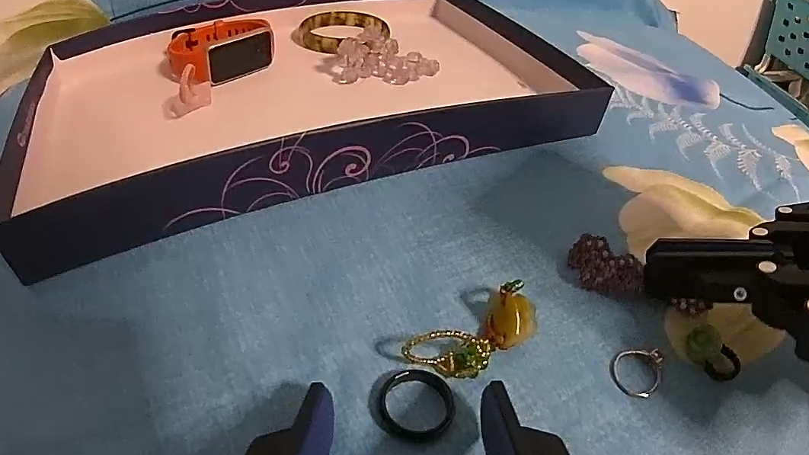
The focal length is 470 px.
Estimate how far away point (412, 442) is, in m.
0.125
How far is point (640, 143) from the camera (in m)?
0.252
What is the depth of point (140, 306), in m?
0.141
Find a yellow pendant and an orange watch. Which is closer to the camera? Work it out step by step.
Yellow pendant: pixel (510, 324), depth ≈ 14.4 cm
Orange watch: pixel (222, 49), depth ≈ 21.8 cm
Compare the depths: 14.4 < 21.8
Closer: yellow pendant
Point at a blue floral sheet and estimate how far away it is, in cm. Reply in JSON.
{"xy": [213, 341], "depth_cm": 13.7}
